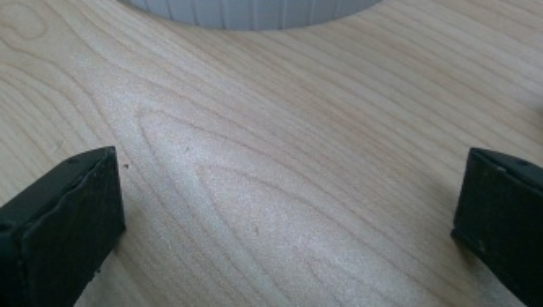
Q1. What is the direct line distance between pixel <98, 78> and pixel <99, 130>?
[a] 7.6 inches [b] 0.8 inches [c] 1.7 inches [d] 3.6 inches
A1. [b] 0.8 inches

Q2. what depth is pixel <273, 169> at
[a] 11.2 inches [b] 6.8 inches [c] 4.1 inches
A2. [c] 4.1 inches

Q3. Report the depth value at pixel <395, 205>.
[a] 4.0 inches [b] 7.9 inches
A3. [a] 4.0 inches

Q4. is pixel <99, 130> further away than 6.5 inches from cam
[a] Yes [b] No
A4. [b] No

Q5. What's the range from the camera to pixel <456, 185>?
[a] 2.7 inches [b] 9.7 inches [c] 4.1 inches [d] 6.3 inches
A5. [c] 4.1 inches

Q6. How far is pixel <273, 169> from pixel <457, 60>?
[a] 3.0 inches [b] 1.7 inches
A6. [a] 3.0 inches

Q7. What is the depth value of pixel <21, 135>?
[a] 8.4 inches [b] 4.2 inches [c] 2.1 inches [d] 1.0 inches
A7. [b] 4.2 inches

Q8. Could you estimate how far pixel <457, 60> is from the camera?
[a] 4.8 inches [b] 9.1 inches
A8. [a] 4.8 inches

